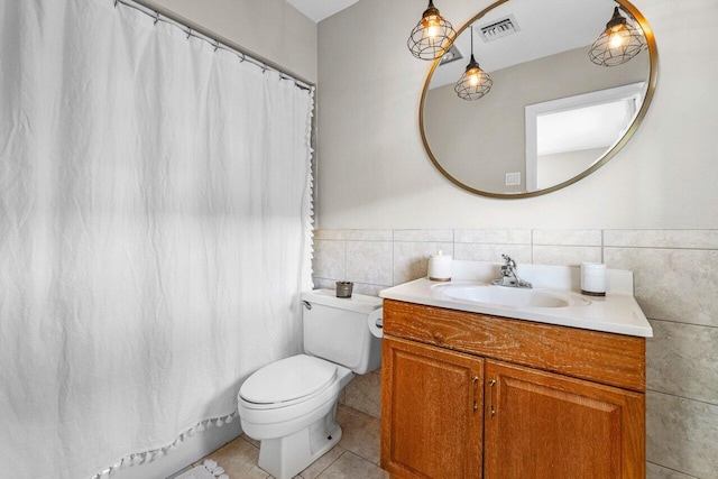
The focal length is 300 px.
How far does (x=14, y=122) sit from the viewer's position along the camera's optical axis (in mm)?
1001

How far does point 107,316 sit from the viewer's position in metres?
1.18

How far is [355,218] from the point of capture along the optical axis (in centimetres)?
190

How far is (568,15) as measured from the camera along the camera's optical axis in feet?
4.11

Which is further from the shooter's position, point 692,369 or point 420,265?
point 420,265

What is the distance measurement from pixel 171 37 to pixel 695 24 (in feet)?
6.66

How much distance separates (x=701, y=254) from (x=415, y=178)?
3.67ft

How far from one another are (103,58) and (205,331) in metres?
1.20

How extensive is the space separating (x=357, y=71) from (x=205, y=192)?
3.81ft

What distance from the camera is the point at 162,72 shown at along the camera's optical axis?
1324 millimetres

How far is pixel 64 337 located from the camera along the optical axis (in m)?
1.09

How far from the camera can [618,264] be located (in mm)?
1156

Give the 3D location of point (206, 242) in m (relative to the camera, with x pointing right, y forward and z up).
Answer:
(-0.74, 1.48, -0.02)

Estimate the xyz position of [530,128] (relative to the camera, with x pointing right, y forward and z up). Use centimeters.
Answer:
(75, 133, 49)

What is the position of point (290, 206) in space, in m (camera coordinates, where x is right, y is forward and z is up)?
(-0.43, 1.88, 0.20)

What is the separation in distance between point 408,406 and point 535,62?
1516 mm

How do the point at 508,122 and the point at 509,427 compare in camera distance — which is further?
the point at 508,122

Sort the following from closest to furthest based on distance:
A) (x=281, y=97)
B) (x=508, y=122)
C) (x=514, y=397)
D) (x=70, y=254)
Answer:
(x=514, y=397) < (x=70, y=254) < (x=508, y=122) < (x=281, y=97)

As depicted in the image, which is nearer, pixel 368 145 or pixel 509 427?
pixel 509 427

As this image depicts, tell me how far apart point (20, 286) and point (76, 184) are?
0.38 m

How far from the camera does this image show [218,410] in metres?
1.51

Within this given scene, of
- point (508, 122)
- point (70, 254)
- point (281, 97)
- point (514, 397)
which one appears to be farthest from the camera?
point (281, 97)

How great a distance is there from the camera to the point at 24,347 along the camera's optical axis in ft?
3.32
